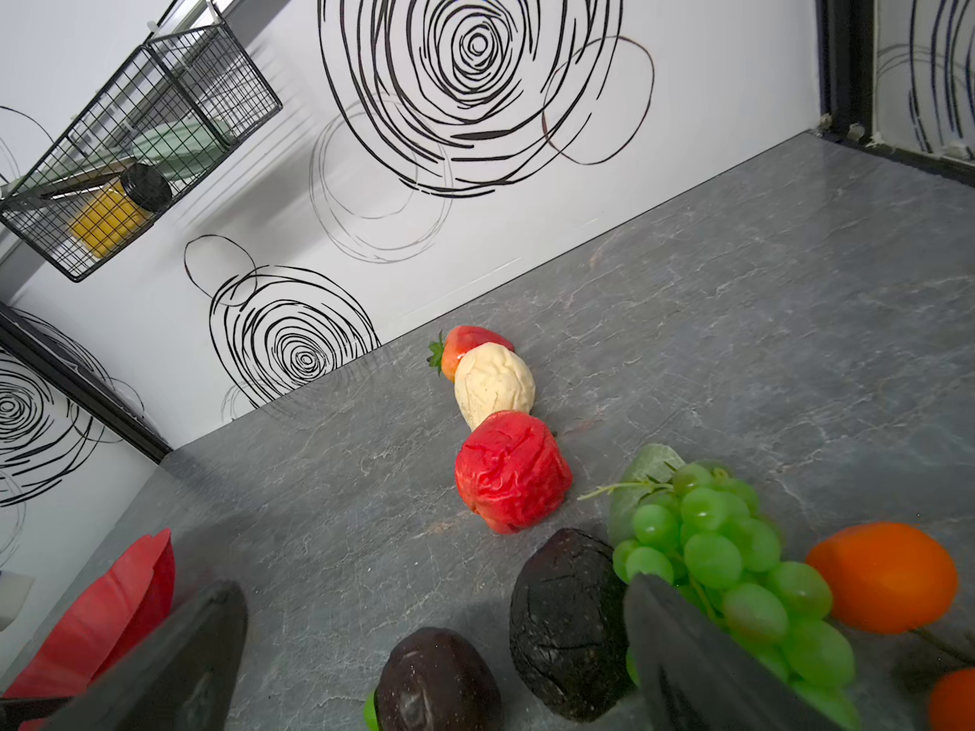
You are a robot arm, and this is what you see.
**Question:** A vertical line sweeps across the photo from left to right. Which does it reach last, the orange near (888,569) or the dark avocado near (567,630)?
**Answer:** the orange

**Question:** If the orange near (888,569) were nudged slightly to the left in the image, would the gap between it and the dark avocado near (567,630) in the photo shrink?
**Answer:** yes

